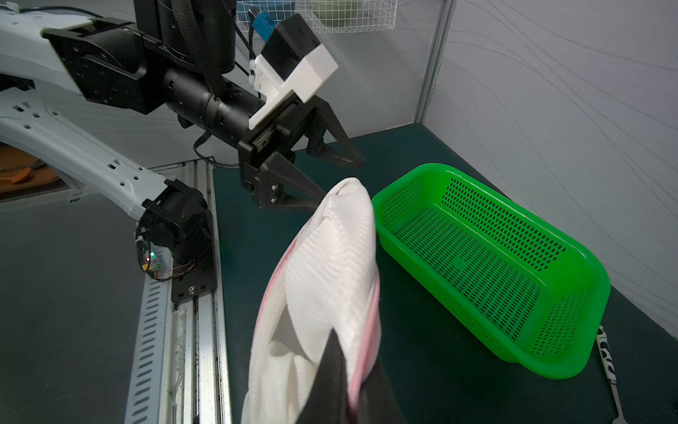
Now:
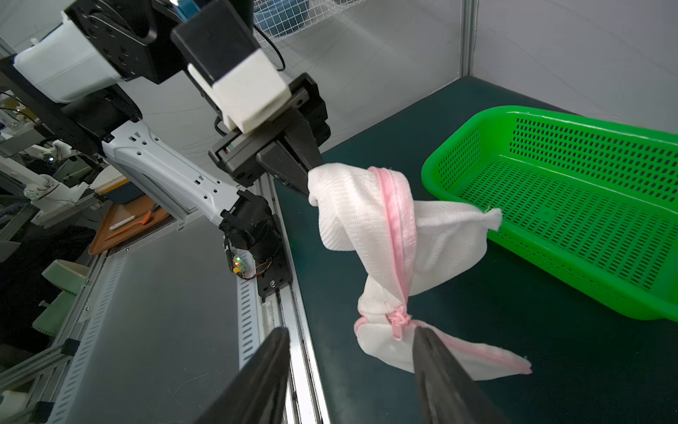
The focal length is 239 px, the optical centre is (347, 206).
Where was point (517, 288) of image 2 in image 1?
[428, 325]
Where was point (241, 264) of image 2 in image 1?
[154, 261]
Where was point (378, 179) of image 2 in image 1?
moved
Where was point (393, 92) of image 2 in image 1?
[355, 117]
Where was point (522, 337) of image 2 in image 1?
[425, 370]
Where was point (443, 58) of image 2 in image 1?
[403, 102]
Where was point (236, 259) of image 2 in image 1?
[150, 254]
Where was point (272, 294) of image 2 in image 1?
[189, 301]
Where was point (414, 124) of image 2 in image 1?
[368, 153]
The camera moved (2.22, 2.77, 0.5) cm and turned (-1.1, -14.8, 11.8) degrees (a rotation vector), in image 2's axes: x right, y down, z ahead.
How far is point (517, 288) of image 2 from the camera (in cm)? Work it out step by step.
In image 1: (428, 325)
Lens distortion: small, but non-square pixels can throw off triangulation
Depth ≈ 36.4 cm
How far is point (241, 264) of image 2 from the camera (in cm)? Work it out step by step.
In image 1: (154, 261)
Lens distortion: small
Without the rotation = (154, 261) rotated by (1.1, 14.8, -11.8) degrees = (252, 276)
Parallax in y = 276 − 264 = 12 px
Pixels from centre = 276 − 206 = 70 px
Depth = (focal length × move down − pixels from centre × move ahead) ÷ parallax = (239 × 2.77 − 70 × 0.5) ÷ 12 = (662.03 − 35) ÷ 12 = 627.03 ÷ 12 = 52.3 cm
